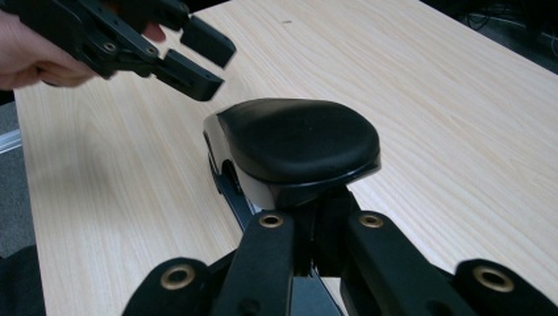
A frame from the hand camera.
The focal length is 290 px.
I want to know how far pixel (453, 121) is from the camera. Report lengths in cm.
Close to 32.4 cm.
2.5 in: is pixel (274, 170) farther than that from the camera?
Yes.
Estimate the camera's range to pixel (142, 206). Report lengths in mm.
It's roughly 273 mm from the lens.
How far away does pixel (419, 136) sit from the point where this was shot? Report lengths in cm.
Roughly 31.3 cm from the viewpoint.
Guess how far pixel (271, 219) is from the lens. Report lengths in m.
The camera is 0.076 m from pixel (271, 219).
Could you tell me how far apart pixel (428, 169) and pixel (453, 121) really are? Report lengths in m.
It's about 0.079 m.
